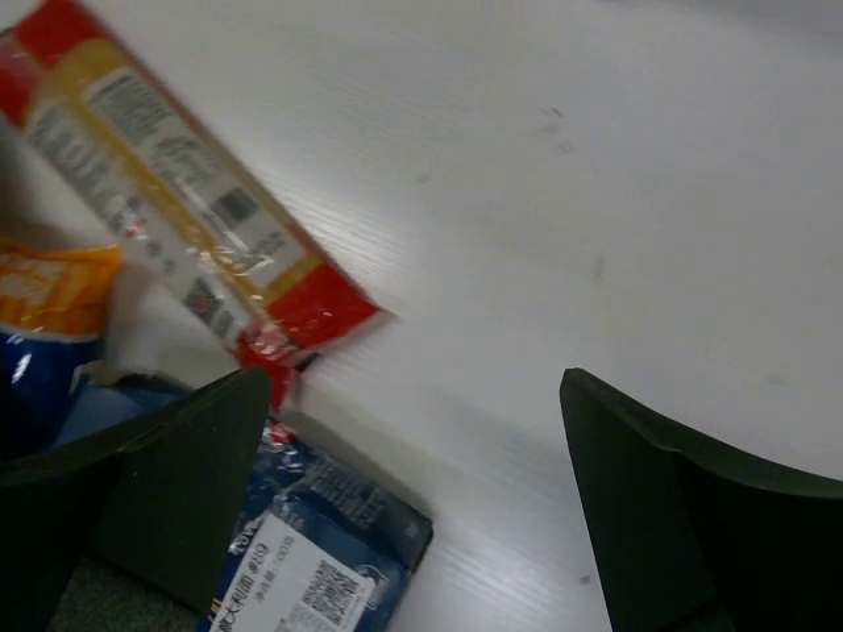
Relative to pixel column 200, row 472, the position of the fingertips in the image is higher.
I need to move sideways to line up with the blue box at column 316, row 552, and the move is 0.051 meters left.
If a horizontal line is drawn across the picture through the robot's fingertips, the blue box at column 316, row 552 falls below it.
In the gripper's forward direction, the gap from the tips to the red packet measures 0.151 meters.
